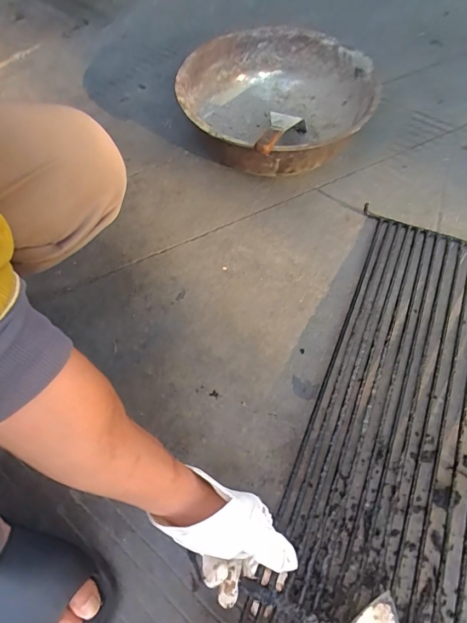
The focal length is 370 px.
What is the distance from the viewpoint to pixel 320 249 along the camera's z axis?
64.3 cm

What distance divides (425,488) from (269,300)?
33.2 centimetres

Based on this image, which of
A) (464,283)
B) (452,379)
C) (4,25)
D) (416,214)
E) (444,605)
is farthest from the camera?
(4,25)

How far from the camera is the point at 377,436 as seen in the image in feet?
1.593

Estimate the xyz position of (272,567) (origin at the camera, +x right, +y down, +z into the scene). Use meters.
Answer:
(0.042, 0.275, 0.399)

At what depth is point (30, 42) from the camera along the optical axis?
1031 mm

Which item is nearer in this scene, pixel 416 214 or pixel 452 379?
pixel 452 379

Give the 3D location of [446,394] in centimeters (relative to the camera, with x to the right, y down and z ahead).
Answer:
(29.6, 11.6, 51.6)

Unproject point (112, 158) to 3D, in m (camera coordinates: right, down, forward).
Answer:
(-0.123, -0.155, 0.374)

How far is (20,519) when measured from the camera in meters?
0.464

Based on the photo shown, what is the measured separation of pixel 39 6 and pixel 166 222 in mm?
1004

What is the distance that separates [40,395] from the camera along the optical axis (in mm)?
262

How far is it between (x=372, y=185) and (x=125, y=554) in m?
0.731

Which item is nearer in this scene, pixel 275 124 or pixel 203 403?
pixel 203 403

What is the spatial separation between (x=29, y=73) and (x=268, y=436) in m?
1.096

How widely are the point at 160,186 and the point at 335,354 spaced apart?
47.1cm

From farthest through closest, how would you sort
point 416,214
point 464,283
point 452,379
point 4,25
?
point 4,25
point 416,214
point 464,283
point 452,379

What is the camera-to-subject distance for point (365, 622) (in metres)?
0.358

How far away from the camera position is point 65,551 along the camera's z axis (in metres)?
0.433

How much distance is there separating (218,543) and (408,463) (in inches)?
10.57

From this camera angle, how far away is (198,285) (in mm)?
622

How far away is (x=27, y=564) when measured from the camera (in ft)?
1.348

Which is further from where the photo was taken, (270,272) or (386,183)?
(386,183)
